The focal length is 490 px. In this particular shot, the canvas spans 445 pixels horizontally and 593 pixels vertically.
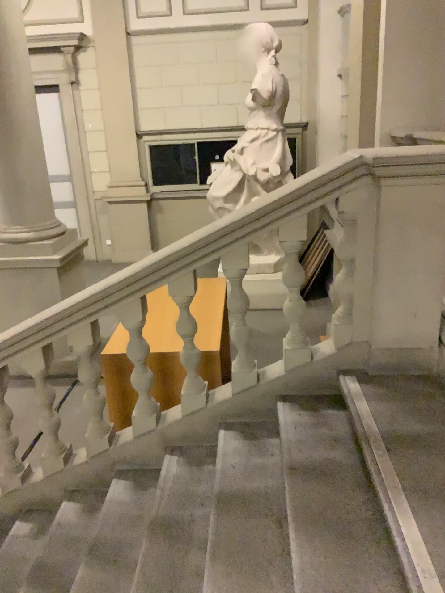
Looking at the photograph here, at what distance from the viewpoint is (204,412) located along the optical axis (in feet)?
8.54

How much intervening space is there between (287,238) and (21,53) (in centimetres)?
370

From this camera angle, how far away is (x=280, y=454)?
6.84 feet

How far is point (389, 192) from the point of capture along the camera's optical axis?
7.04 ft

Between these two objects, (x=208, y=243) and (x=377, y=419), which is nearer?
(x=377, y=419)

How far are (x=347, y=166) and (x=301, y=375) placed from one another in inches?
40.7

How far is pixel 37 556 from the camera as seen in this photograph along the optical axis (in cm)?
240

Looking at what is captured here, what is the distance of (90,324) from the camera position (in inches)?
99.0

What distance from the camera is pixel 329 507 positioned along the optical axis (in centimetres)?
177

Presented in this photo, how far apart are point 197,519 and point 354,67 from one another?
13.9ft

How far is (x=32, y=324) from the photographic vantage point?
2.52 m

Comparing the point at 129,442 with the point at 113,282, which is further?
the point at 129,442

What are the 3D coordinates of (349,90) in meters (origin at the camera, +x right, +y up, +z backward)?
(1.25, 1.94, -4.80)

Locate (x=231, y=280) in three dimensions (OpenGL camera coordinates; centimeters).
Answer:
(5, 5, -242)

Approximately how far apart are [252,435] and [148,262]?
3.31ft

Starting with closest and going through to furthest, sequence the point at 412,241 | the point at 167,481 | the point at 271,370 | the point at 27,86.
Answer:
the point at 412,241 < the point at 167,481 < the point at 271,370 < the point at 27,86

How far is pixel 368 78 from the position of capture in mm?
4473

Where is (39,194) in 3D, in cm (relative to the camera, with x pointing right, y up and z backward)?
(-182, 96, -495)

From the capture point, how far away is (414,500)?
63.0 inches

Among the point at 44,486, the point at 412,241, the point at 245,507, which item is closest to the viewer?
the point at 245,507

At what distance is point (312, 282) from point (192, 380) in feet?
2.70

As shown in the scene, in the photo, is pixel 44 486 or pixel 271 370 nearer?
pixel 271 370

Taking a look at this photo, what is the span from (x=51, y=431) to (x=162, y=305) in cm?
119
